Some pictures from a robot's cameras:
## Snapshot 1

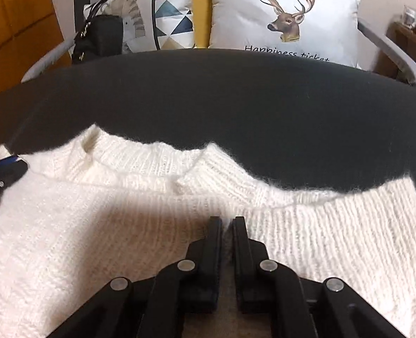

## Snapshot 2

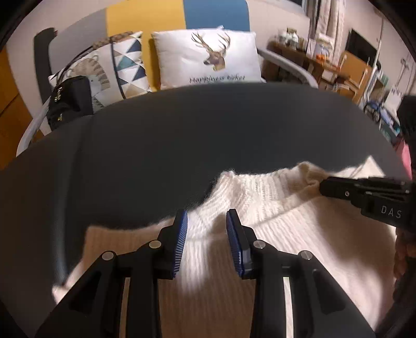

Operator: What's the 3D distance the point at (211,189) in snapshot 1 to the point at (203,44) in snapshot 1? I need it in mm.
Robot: 707 millimetres
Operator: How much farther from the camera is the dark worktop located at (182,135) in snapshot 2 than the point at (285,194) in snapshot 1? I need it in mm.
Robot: 67 millimetres
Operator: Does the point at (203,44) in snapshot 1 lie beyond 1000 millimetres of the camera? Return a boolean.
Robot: false
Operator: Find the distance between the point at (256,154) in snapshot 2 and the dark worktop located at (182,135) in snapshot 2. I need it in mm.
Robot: 103 millimetres
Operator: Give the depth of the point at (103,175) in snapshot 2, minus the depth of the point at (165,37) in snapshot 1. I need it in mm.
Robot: -441 millimetres
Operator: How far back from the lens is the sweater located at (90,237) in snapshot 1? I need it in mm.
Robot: 129 millimetres
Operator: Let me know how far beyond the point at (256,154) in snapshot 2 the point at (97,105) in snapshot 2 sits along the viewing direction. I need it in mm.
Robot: 349 millimetres
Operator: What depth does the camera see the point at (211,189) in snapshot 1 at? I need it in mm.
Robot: 155 millimetres
